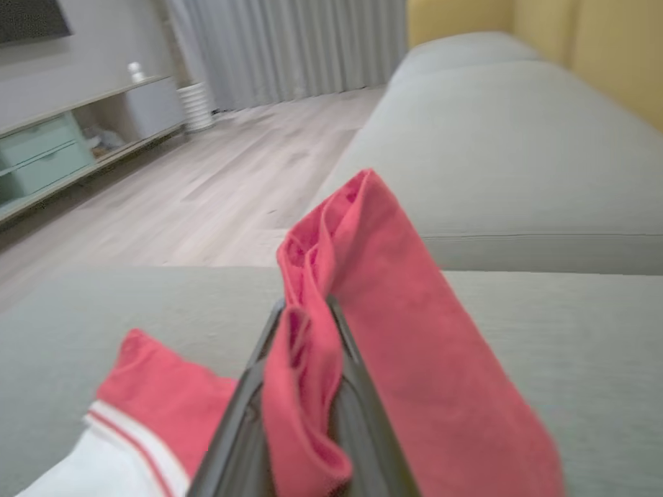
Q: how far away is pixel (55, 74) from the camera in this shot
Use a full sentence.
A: The scene depth at pixel (55, 74) is 2.1 metres.
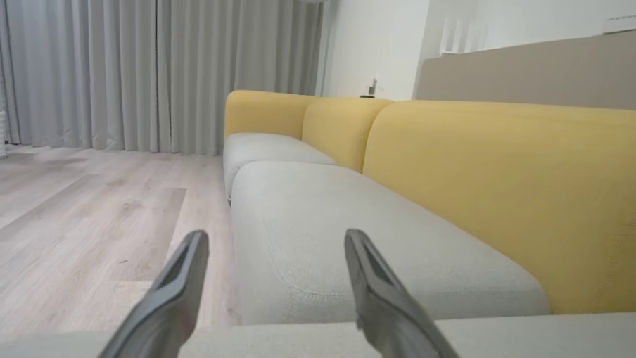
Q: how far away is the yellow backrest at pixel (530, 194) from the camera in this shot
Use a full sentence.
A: The scene depth at the yellow backrest at pixel (530, 194) is 0.8 metres.
